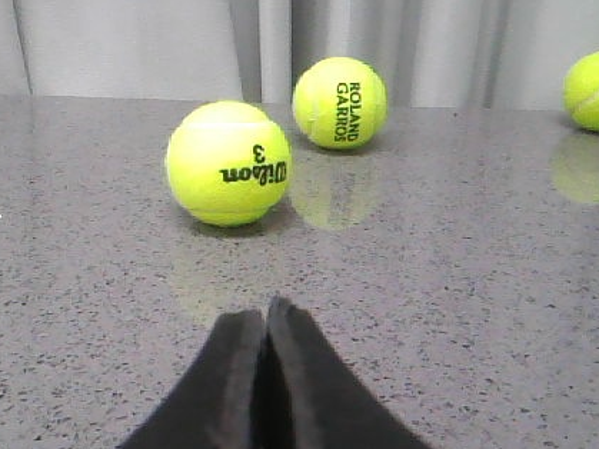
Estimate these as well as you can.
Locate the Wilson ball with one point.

x=228, y=163

